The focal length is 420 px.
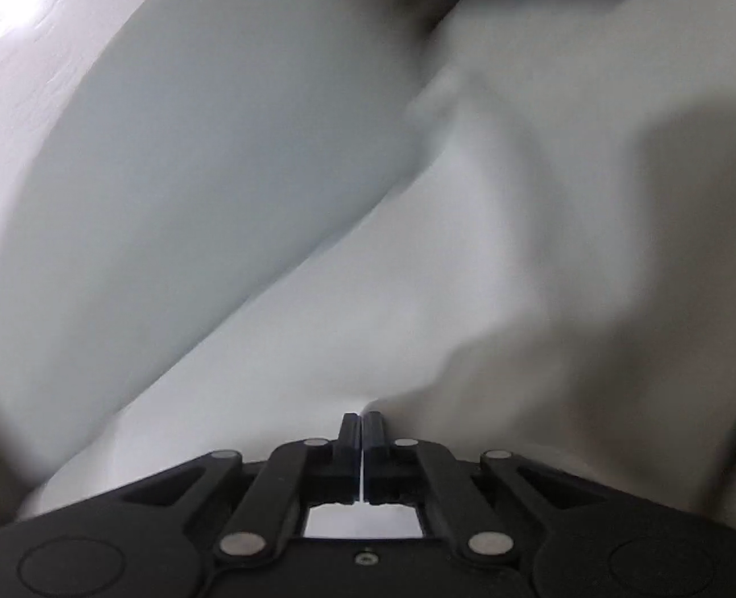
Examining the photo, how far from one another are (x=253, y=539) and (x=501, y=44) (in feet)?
0.72

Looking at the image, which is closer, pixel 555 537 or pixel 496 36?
pixel 555 537

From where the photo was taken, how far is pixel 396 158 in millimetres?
233

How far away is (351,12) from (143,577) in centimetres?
32.1

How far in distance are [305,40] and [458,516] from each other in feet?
0.99

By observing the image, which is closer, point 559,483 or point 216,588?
point 216,588

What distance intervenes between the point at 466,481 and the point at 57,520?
81 mm

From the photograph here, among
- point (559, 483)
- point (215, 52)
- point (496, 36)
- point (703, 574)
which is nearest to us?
point (703, 574)

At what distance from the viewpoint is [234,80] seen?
0.27 metres

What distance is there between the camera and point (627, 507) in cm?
6.1

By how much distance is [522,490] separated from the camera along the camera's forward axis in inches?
2.95

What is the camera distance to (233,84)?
0.903 ft

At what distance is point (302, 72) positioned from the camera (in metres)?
0.27

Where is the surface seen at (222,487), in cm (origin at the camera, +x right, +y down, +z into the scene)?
(-3.1, 3.9, 8.0)

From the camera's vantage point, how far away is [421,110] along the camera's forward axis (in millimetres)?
249

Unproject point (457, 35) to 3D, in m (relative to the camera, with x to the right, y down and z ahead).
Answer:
(0.054, -0.164, 0.226)

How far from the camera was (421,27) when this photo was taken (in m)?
0.26

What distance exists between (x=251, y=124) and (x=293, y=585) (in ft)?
0.98

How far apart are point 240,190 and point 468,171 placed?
7.24 inches

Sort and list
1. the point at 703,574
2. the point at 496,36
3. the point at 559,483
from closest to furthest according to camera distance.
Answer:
the point at 703,574
the point at 559,483
the point at 496,36

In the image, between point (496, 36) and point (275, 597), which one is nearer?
point (275, 597)

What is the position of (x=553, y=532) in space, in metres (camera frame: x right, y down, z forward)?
(0.031, 0.038, 0.058)

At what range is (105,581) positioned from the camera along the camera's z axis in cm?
4.3
